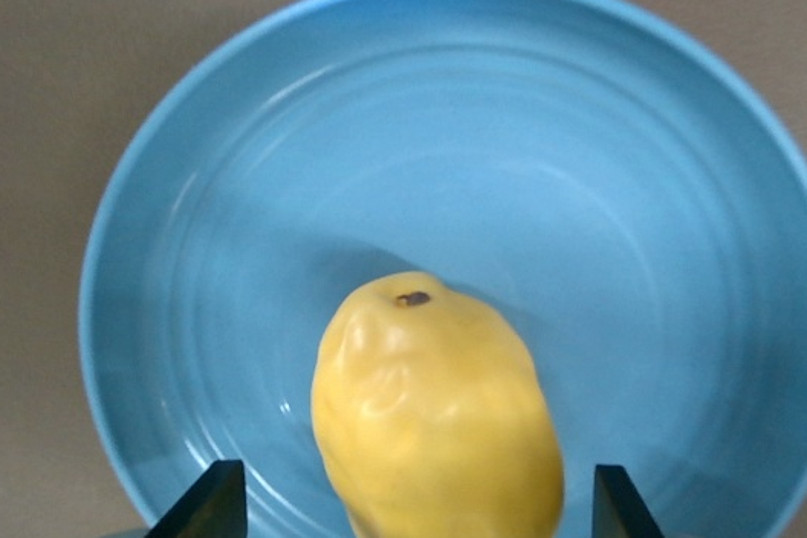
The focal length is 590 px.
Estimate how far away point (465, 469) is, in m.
0.12
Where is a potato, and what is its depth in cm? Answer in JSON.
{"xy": [436, 444], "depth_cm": 12.3}
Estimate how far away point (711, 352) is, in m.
0.17
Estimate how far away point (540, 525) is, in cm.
13.5
